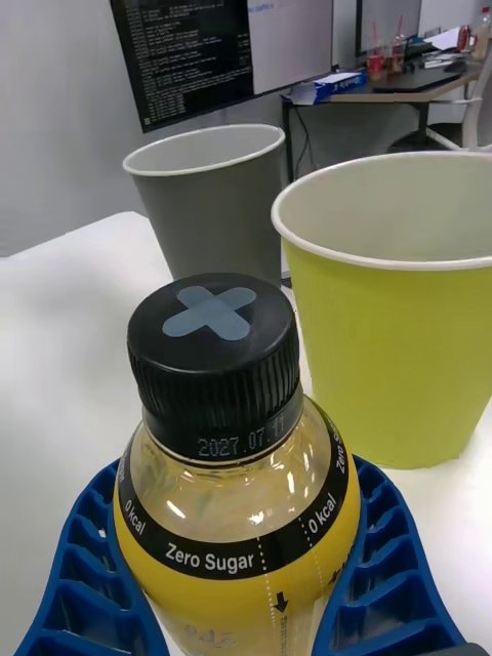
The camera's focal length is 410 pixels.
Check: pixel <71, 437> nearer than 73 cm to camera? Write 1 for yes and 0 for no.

1

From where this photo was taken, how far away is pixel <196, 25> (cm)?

148.7 cm

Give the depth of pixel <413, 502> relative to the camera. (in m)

0.344 m

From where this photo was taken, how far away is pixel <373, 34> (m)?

2.153 m

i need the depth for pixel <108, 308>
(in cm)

68.4 cm

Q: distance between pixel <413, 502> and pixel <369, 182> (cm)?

29.1 cm

